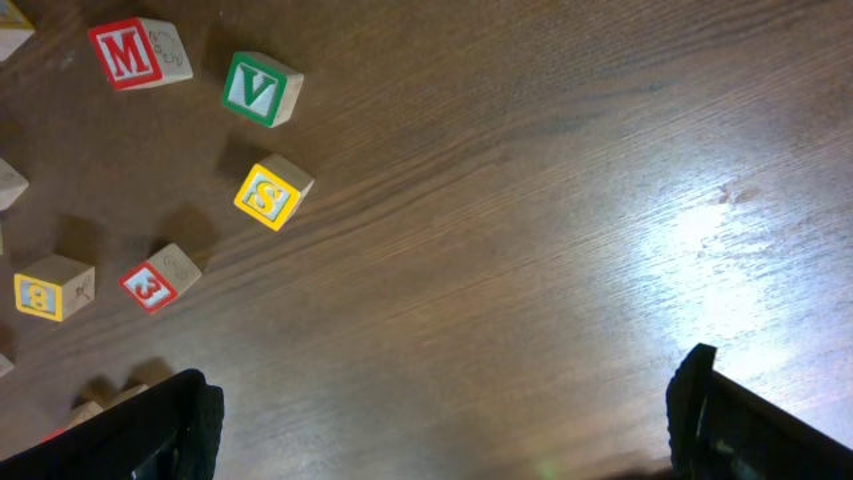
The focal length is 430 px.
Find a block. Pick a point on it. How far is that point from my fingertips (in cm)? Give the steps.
Where the fingertips would meet: at (421, 398), depth ≈ 9.5 cm
Block: at (264, 84), depth ≈ 22.7 cm
Forward = object depth - fingertip depth = 22.7 - 9.5 = 13.2 cm
Right of the fingertips ≈ -8.3 cm
Down from the fingertips ≈ -11.6 cm
Straight-line distance = √(forward² + right² + down²) = √(13.2² + (-8.3)² + (-11.6)²) = 19.4 cm
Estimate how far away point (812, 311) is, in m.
0.303
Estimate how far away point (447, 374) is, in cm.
33.6
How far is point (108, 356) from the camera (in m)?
0.343
